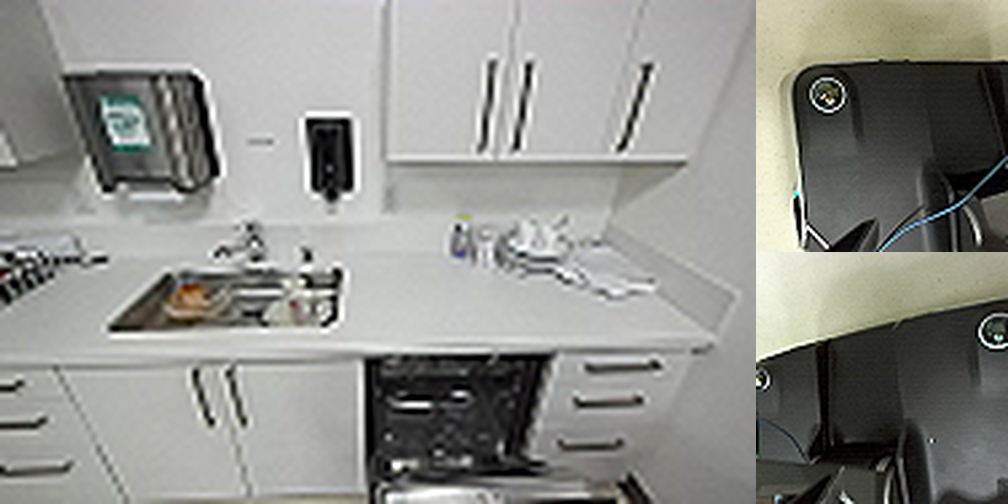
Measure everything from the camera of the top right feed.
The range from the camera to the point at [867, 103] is 0.414 m.
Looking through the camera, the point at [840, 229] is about 0.388 m away.
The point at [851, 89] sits 0.407 m from the camera.
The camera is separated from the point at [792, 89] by 0.385 m.
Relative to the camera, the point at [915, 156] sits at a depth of 0.419 m.
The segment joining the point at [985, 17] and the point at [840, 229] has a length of 0.821 m.
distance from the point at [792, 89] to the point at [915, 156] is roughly 0.223 m
